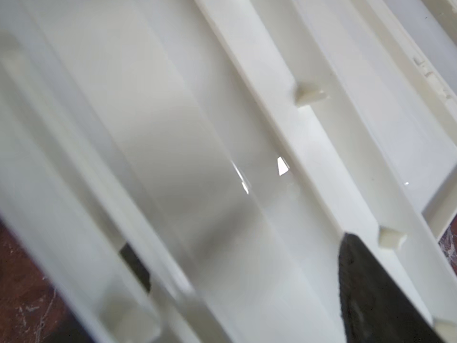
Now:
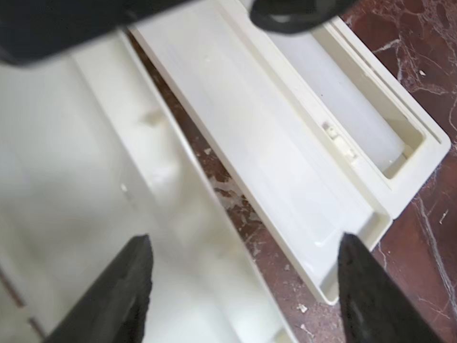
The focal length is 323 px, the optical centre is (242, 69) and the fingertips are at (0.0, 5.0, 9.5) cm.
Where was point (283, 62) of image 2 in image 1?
out of view
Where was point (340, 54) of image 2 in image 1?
out of view
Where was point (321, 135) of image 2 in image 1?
[412, 72]
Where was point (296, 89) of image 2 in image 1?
[387, 21]
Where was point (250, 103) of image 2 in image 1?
[337, 34]
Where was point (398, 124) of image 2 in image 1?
out of view
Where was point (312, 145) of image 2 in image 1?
[400, 83]
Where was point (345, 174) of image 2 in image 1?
[434, 115]
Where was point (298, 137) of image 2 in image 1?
[387, 74]
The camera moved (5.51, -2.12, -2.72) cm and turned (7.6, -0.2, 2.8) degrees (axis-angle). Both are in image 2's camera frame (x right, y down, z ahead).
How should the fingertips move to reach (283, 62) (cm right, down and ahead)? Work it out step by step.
Match in image 1: out of view, so can't triangulate
Depth by eye: about 25.9 cm
Right of the camera = (x - centre x) * depth / focal length = (283 - 242) * 25.9 / 323 = 3.3 cm
Down from the camera = (y - centre y) * depth / focal length = (62 - 69) * 25.9 / 323 = -0.6 cm
From the fingertips = (right, down, depth) - fingertips = (3.3, -0.6, 25.9) - (0.0, 5.0, 9.5) = (3.3, -5.6, 16.4) cm
Between the fingers? no
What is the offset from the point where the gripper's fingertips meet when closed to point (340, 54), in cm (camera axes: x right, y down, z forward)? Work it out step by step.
Match in image 1: out of view, so can't triangulate
Depth by eye: about 28.1 cm
Right of the camera = (x - centre x) * depth / focal length = (340 - 242) * 28.1 / 323 = 8.5 cm
Down from the camera = (y - centre y) * depth / focal length = (54 - 69) * 28.1 / 323 = -1.3 cm
From the fingertips = (right, down, depth) - fingertips = (8.5, -1.3, 28.1) - (0.0, 5.0, 9.5) = (8.5, -6.3, 18.6) cm
Between the fingers? no
